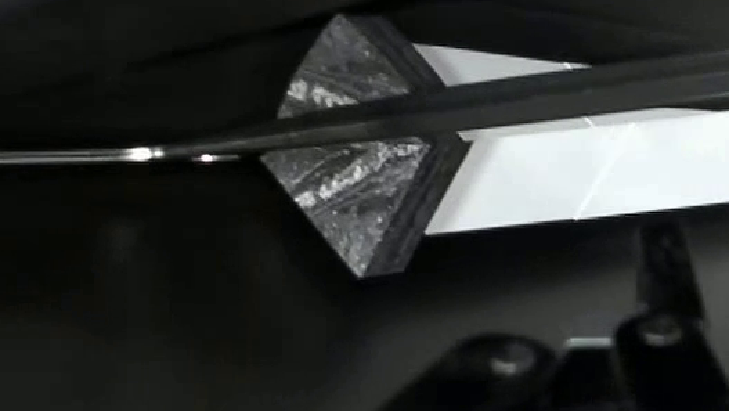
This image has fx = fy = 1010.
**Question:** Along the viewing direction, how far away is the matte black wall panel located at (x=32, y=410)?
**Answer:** 46.4 cm

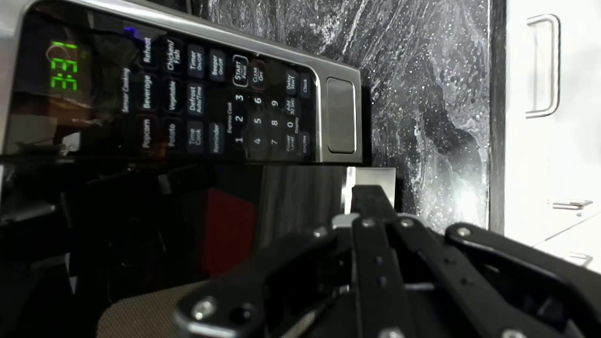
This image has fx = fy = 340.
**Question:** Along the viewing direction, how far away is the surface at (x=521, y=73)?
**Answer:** 36.6 cm

